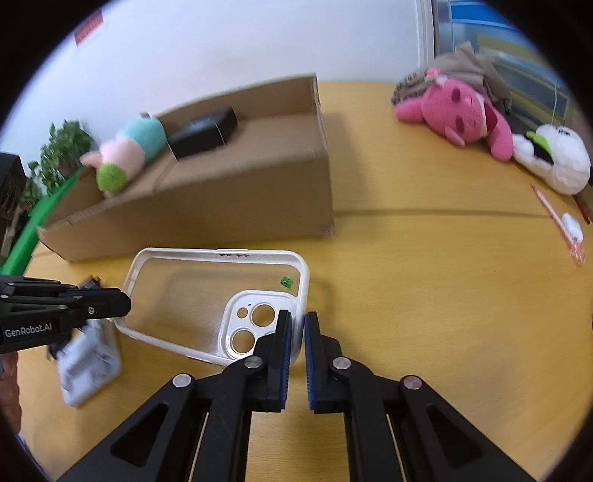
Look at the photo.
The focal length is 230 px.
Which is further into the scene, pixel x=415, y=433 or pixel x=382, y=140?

pixel x=382, y=140

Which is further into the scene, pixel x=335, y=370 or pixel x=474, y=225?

pixel x=474, y=225

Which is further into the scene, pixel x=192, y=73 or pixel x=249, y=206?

pixel x=192, y=73

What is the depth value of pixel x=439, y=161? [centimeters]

26.5 cm

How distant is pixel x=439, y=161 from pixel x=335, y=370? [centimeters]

31.1 cm

